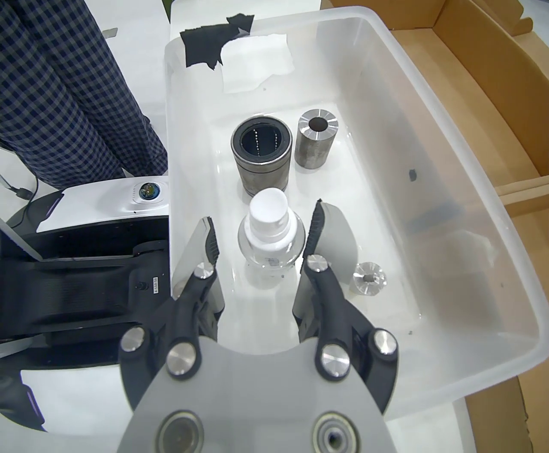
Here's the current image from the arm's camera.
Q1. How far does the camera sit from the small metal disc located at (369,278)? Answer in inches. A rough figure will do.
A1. Roughly 6in from the viewpoint.

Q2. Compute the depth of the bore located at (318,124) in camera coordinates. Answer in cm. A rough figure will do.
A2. It's 19cm away.

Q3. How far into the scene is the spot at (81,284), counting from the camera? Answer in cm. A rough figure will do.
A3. Depth: 49cm.

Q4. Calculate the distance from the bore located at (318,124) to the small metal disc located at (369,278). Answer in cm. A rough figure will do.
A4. Straight line: 14cm.

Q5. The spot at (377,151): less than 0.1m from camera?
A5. No.

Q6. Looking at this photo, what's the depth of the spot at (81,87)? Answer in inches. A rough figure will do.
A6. Estimated at 18in.

